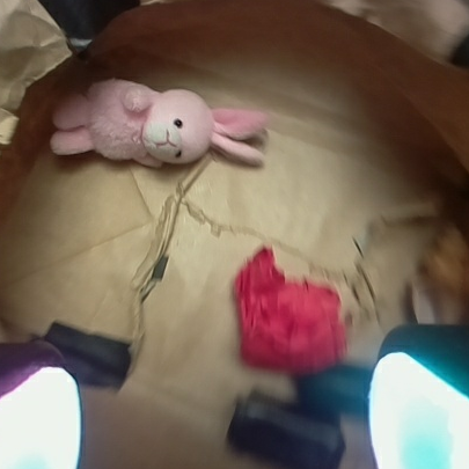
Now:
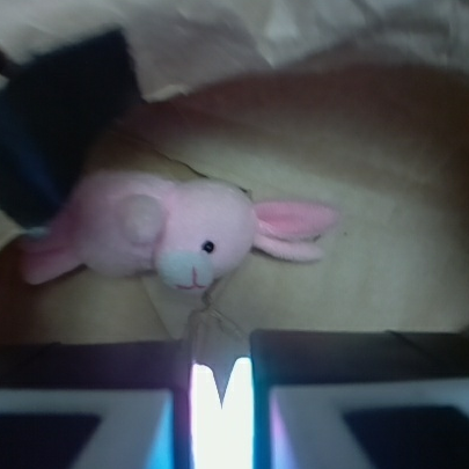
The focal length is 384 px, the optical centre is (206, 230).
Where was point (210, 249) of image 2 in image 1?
[179, 124]
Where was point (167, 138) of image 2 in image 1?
[157, 79]
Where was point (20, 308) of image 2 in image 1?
[42, 193]
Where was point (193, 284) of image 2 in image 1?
[167, 141]
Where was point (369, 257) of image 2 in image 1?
[299, 165]
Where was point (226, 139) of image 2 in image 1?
[197, 80]
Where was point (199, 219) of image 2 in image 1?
[172, 105]
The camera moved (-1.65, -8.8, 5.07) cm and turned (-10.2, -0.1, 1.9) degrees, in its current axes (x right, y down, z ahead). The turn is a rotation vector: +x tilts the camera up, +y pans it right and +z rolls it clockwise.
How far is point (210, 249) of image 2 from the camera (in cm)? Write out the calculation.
Same point in image 1: (179, 124)
Lens distortion: small
Without the rotation = (179, 124) rotated by (10.2, 0.1, -1.9) degrees = (173, 47)
Parallax in y = 47 - 249 = -202 px
Pixels from centre = 47 - 230 = -183 px
Depth = (focal length * move down - pixels from centre * move ahead) / parallax = (384 * (-8.8) - (-183) * 5.07) / (-202) = (-3379.2 - (-927.81)) / (-202) = -2451.39 / (-202) = 12.1 cm
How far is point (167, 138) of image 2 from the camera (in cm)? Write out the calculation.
Same point in image 1: (157, 79)
Lens distortion: small
Without the rotation = (157, 79) rotated by (10.2, 0.1, -1.9) degrees = (147, -5)
Parallax in y = -5 - 138 = -143 px
Pixels from centre = -5 - 230 = -235 px
Depth = (focal length * move down - pixels from centre * move ahead) / parallax = (384 * (-8.8) - (-235) * 5.07) / (-143) = (-3379.2 - (-1191.45)) / (-143) = -2187.75 / (-143) = 15.3 cm
